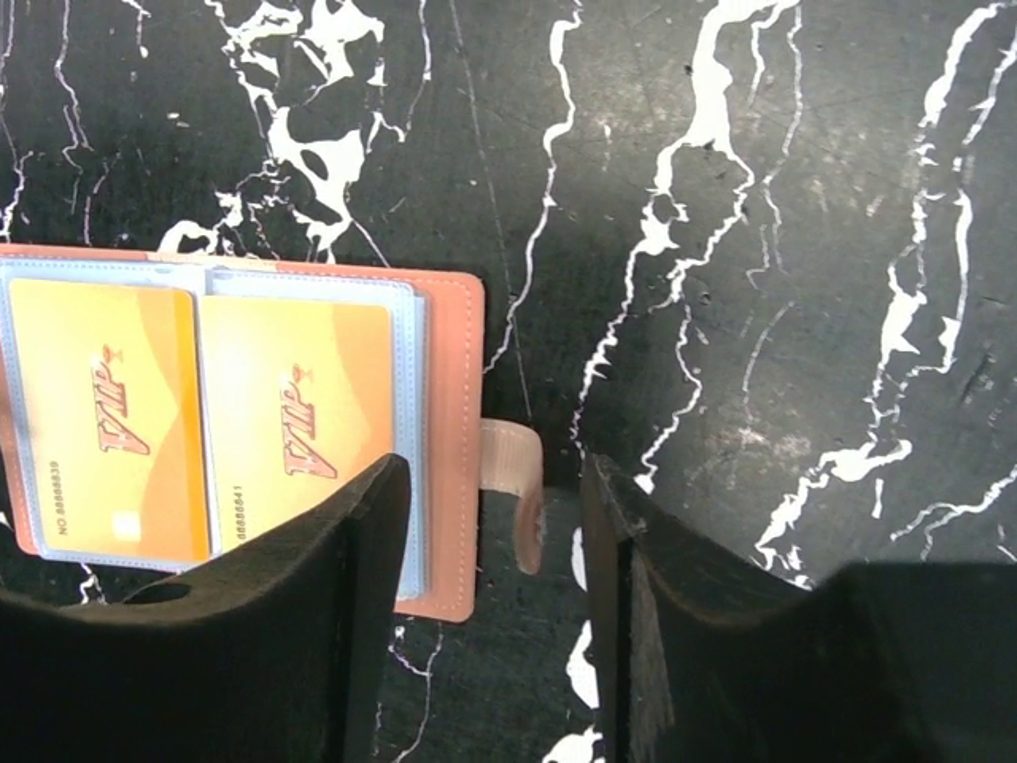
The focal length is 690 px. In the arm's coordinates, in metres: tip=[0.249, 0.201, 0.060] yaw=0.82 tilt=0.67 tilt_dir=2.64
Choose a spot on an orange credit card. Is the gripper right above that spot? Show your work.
Orange credit card: pixel (299, 358)
Going straight down, the gripper lands at: (530, 412)
Error right in the picture ~ -0.061 m
Error up in the picture ~ 0.017 m
Picture right, in the arm's axes = (cos(yaw), sin(yaw)) = (cos(0.82), sin(0.82)) = (0.682, 0.731)
Picture up, in the arm's axes = (-sin(yaw), cos(yaw)) = (-0.731, 0.682)
Move = error right * picture right + error up * picture up = -0.061 * (0.682, 0.731) + 0.017 * (-0.731, 0.682) = (-0.054, -0.033) m
Target = tip + move = (0.249, 0.201) + (-0.054, -0.033) = (0.195, 0.168) m
Length of the move = sqrt((-0.054)**2 + (-0.033)**2) = 0.063 m
Lined up (within 0.02 m)? 0.063 >= 0.02, so no
